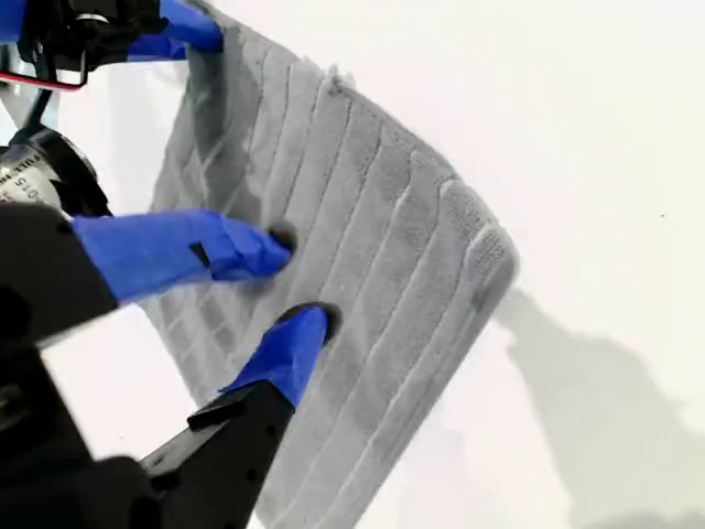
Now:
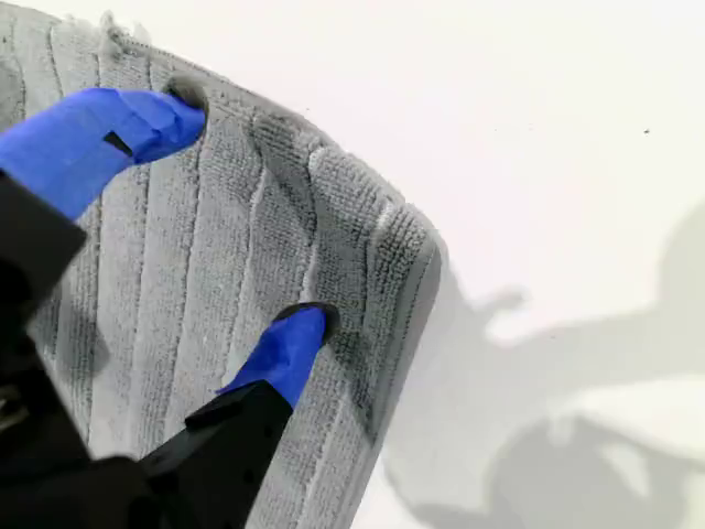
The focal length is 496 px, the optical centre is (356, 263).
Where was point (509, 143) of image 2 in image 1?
[617, 223]
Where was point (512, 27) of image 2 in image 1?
[639, 144]
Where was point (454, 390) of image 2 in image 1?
[529, 391]
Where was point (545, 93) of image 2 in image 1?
[652, 195]
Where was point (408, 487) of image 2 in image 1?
[475, 454]
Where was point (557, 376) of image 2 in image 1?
[611, 401]
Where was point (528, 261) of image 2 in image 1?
[609, 311]
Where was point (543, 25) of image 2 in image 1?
[662, 149]
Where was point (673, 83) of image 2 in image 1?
out of view
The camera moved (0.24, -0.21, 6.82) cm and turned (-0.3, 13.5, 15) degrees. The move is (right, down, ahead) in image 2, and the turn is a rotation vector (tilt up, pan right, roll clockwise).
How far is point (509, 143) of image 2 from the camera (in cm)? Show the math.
Same point in image 1: (617, 223)
Lens distortion: small
Corrected for the turn = (617, 223) rotated by (0.3, -13.5, -15) degrees = (466, 178)
Disparity in x = 466 - 509 = -43 px
Pixels from centre = 466 - 356 = 110 px
Depth = (focal length * move right - pixels from centre * move ahead) / disparity = (496 * 0.24 - 110 * 6.82) / (-43) = (119.04 - 750.2) / (-43) = -631.16 / (-43) = 14.7 cm
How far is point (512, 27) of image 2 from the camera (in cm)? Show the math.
Same point in image 1: (639, 144)
Lens distortion: small
Corrected for the turn = (639, 144) rotated by (0.3, -13.5, -15) degrees = (466, 103)
Disparity in y = 103 - 27 = 76 px
Pixels from centre = 103 - 263 = -160 px
Depth = (focal length * move down - pixels from centre * move ahead) / disparity = (496 * (-0.21) - (-160) * 6.82) / 76 = (-104.16 - (-1091.2)) / 76 = 987.04 / 76 = 13.0 cm
